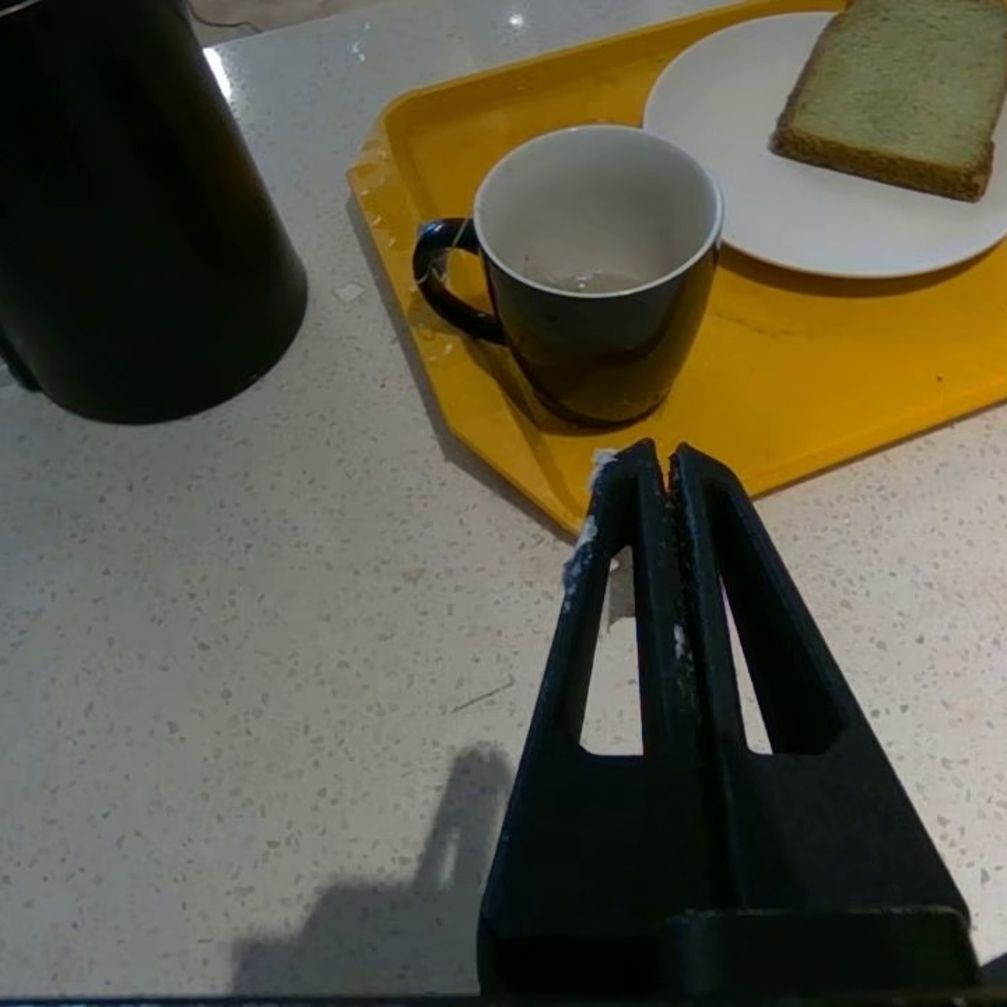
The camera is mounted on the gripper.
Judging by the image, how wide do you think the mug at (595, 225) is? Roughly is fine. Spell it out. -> One hundred one millimetres.
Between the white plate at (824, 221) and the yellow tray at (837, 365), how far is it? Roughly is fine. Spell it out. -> Eighty-six millimetres.
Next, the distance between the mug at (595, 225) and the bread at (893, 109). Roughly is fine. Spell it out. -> Two hundred millimetres.
